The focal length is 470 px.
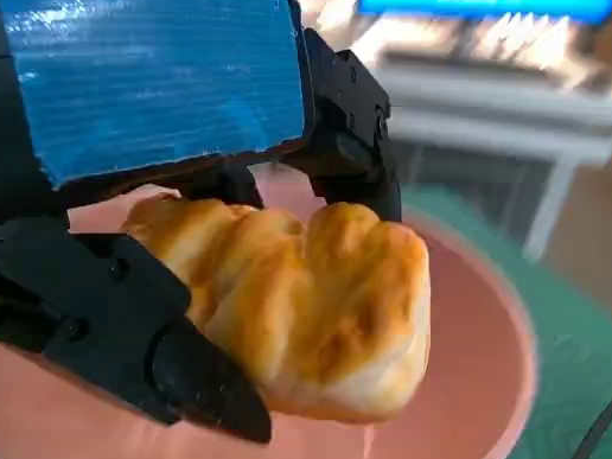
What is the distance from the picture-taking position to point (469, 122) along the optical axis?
3.872 feet

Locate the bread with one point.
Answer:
[307,305]

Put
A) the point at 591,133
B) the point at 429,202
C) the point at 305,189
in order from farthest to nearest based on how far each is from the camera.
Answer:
the point at 591,133 > the point at 429,202 > the point at 305,189

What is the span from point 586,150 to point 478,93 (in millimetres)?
311

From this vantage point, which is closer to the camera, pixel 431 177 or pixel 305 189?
pixel 305 189

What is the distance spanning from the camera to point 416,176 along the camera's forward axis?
137.1cm

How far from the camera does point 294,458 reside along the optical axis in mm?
204

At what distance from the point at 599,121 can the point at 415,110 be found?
42.4 centimetres

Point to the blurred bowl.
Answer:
(486, 387)

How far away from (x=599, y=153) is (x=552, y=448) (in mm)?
1118

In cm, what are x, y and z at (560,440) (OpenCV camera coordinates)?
(12.8, 10.6, 23.2)

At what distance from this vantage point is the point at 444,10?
44.69 inches

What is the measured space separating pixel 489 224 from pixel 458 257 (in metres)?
0.251

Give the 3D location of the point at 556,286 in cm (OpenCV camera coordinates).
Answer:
(19.6, 4.5, 36.2)

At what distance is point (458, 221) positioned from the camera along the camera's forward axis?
45.3 centimetres

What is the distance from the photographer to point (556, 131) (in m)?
1.139

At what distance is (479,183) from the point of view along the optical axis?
53.95 inches

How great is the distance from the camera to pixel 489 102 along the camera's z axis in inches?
43.18

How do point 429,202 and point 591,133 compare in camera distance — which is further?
point 591,133
